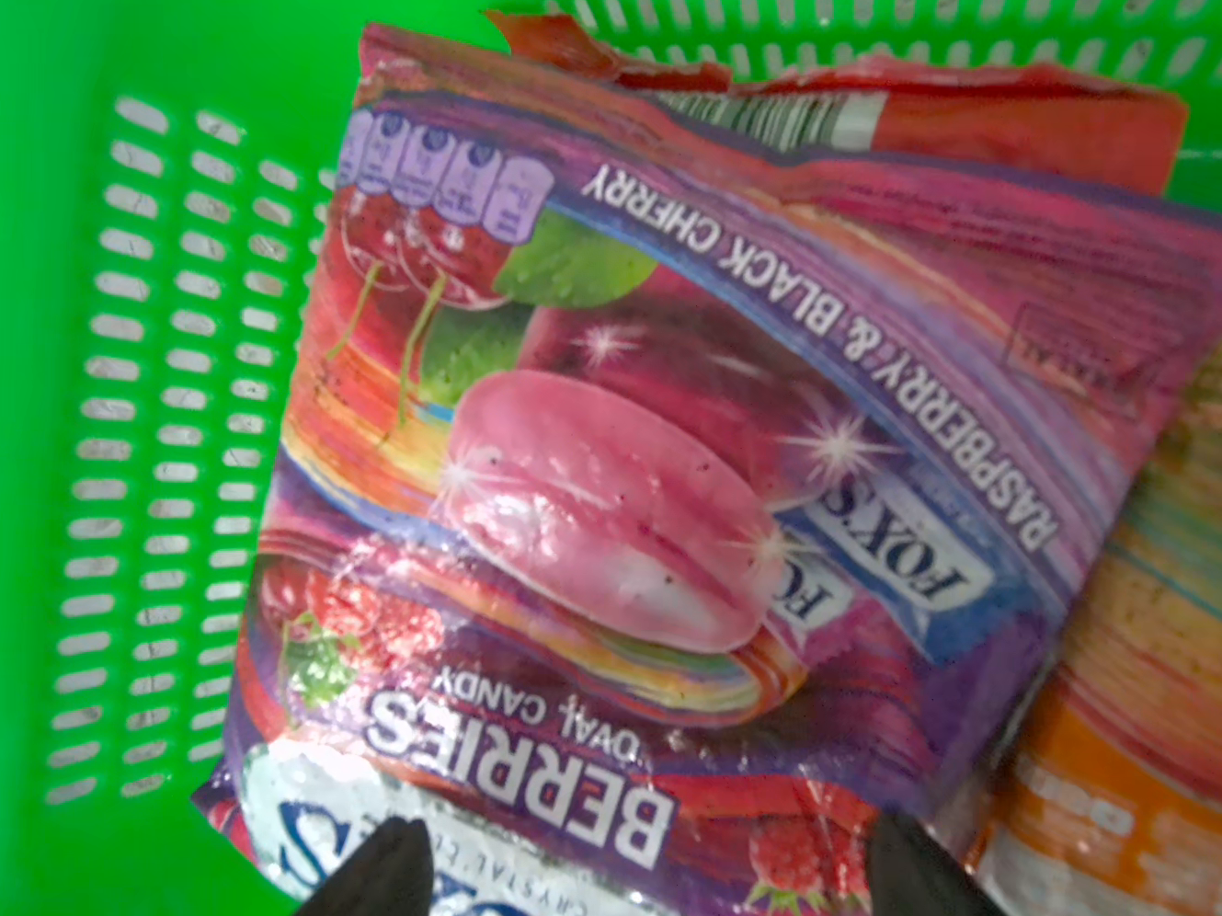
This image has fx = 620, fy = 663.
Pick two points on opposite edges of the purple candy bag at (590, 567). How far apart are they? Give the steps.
True span ~ 11.7 cm
Edge pixels: (270, 496), (1041, 668)
Span in the image = sqrt((1041 - 270)**2 + (668 - 496)**2) = 790 px
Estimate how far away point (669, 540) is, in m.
0.082
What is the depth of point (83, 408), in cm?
11.0
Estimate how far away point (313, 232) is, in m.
0.134
